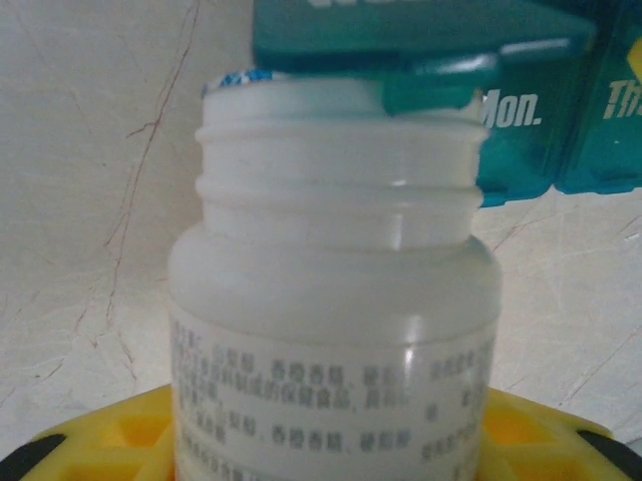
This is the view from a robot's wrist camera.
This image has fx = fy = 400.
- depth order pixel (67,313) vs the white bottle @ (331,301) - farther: pixel (67,313)
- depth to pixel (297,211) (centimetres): 5
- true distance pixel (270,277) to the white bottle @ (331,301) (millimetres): 8
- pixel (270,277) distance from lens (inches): 2
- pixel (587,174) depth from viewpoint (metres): 0.08
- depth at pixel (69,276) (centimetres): 11
